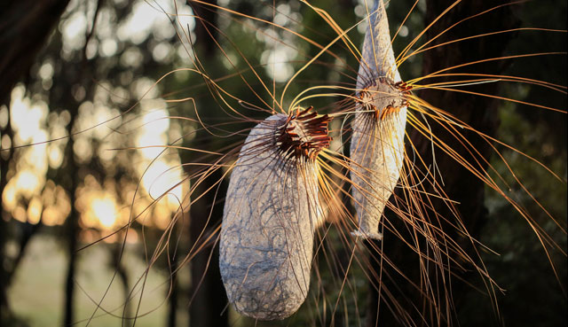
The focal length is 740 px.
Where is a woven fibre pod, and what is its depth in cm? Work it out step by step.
Pixel: (272, 216)
Edge pixels: (256, 317), (294, 112)
Apparent span = sqrt((294 - 256)^2 + (317 - 112)^2) = 208 px
Actual span: about 30.0 cm
Distance = focal length * actual span / apparent span = 740 * 30.0 / 208 = 106.7 cm
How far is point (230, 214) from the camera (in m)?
1.081
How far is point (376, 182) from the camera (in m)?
1.101
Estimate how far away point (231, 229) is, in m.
1.071
